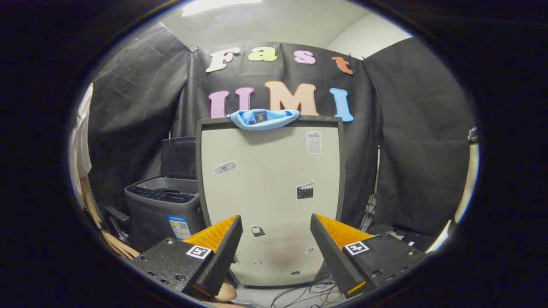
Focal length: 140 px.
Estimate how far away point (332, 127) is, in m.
0.338
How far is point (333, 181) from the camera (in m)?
0.346
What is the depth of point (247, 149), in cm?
32.0
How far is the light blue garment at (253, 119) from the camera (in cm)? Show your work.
Actual span ~ 14.8 cm
Edges: (230, 119), (295, 119)
Apparent span = 295 - 230 = 65 px
Distance from the camera = focal length * actual span / apparent span = 140 * 14.8 / 65 = 31.9 cm
